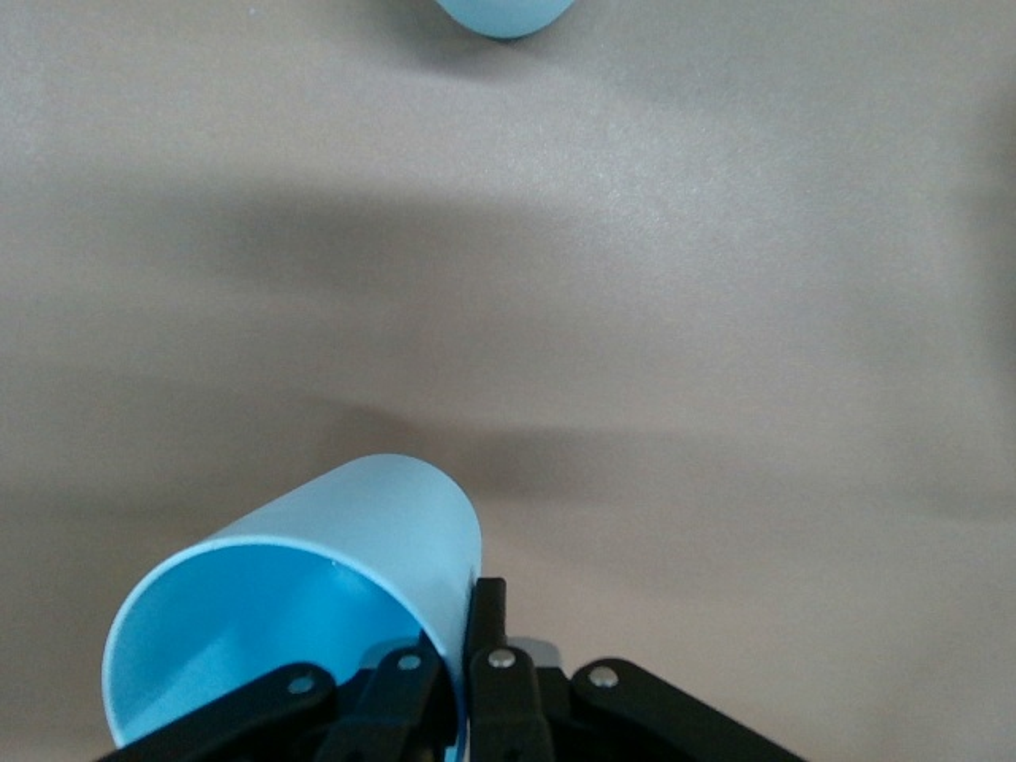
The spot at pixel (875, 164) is 0 centimetres above the tabletop.
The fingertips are 10 centimetres off the tabletop.
